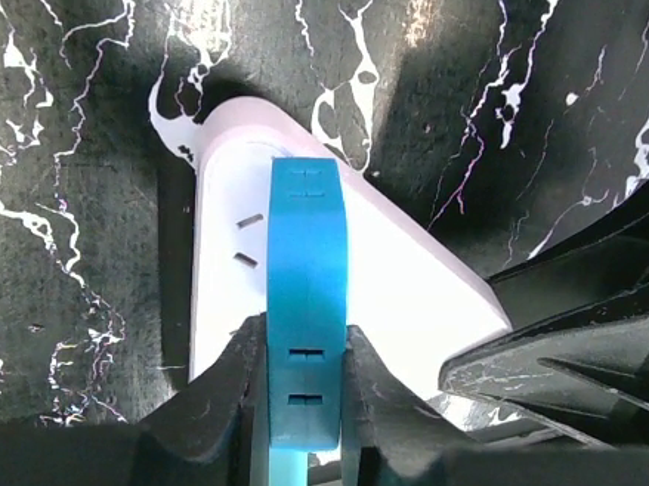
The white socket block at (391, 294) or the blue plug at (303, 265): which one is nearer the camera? the blue plug
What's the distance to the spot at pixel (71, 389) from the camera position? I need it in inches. 8.5 inches
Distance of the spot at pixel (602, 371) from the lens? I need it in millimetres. 199 millimetres
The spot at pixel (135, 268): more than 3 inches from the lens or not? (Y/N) Y
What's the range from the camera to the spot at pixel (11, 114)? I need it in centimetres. 16.4 centimetres
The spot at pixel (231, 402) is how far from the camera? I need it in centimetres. 8.7 centimetres
